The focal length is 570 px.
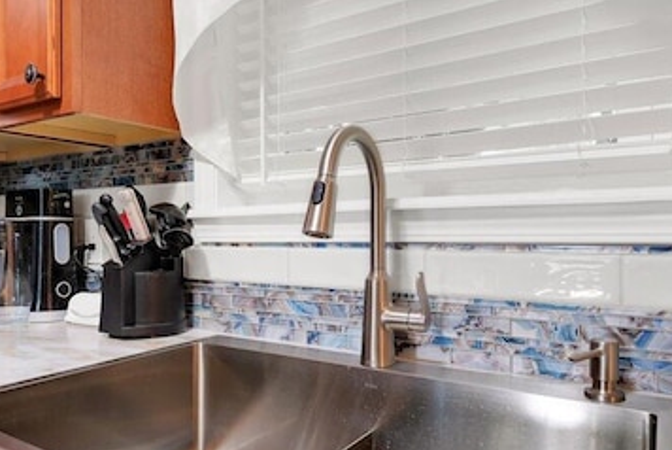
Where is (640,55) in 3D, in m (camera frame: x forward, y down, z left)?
(0.86, -0.25, -0.46)

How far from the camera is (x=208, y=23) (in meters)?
1.11

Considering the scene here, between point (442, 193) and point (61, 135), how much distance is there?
3.05 ft

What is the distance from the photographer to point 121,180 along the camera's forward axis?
4.93 ft

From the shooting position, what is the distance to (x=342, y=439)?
2.98 feet

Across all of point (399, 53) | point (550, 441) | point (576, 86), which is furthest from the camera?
point (399, 53)

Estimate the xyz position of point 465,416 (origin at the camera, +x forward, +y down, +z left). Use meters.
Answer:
(0.81, 0.28, -0.19)

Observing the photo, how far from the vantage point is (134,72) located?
1237 mm

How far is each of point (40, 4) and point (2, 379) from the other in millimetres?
747

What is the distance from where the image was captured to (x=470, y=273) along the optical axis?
3.12ft

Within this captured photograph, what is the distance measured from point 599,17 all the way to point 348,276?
0.60 meters

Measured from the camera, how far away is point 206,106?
1251 mm

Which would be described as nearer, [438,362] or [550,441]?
[550,441]

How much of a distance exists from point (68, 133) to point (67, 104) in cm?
25

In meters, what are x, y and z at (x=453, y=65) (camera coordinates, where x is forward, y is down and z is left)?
(1.02, -0.29, -0.21)

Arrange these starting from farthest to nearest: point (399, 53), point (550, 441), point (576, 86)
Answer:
1. point (399, 53)
2. point (576, 86)
3. point (550, 441)

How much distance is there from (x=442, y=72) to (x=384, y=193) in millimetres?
274

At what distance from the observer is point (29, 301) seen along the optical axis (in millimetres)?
1388

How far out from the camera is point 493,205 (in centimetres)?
91

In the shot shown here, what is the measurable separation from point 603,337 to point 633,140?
1.01 ft

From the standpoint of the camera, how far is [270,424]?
997mm

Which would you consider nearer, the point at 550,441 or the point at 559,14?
the point at 550,441

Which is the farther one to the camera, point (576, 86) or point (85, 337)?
point (85, 337)
